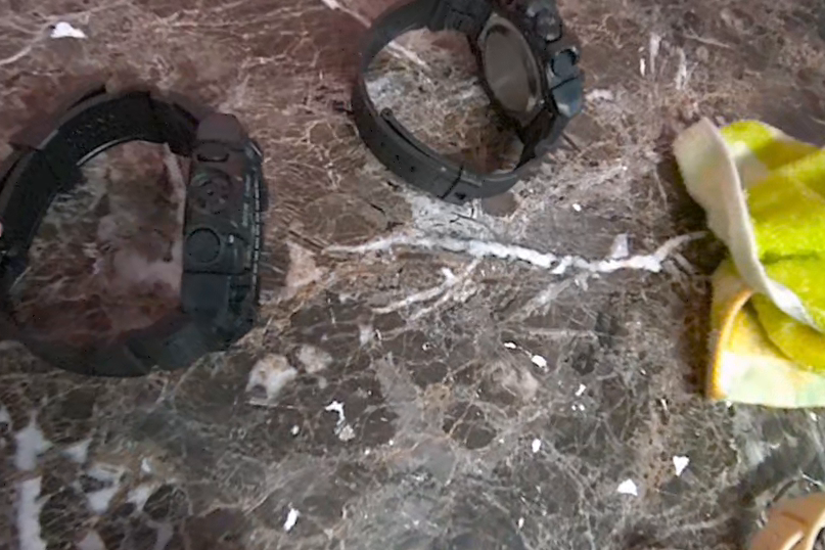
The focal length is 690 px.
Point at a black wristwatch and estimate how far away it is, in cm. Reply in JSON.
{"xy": [107, 117], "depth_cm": 19.4}
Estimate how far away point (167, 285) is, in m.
0.208
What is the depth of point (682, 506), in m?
0.261
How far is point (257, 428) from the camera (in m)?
0.207
